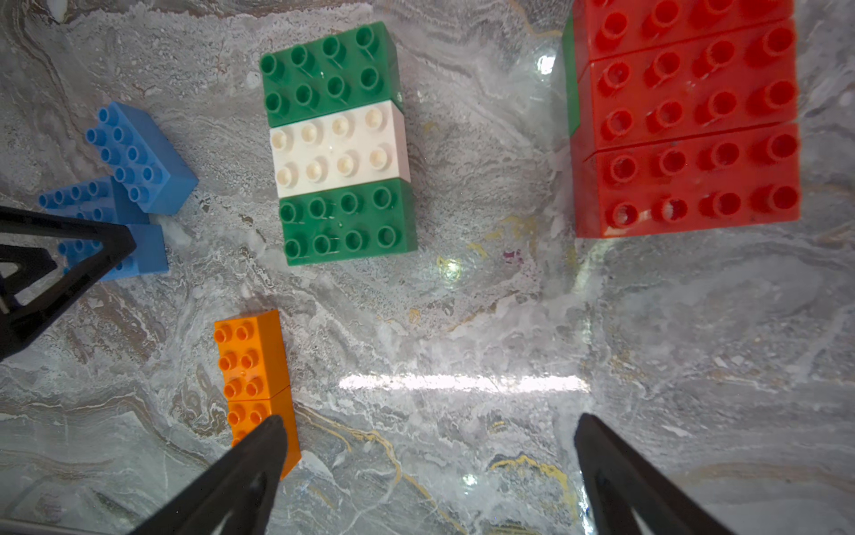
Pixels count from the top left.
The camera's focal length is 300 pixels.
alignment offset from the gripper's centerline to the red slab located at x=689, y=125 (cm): right by 9.5 and up by 8.0
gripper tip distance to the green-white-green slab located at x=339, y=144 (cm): 11.8
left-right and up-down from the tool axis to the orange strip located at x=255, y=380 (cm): left by 10.6 and down by 5.3
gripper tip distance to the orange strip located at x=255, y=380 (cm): 13.8
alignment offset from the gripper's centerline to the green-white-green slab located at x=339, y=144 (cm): left by 4.2 and up by 7.1
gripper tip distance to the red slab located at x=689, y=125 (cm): 13.7
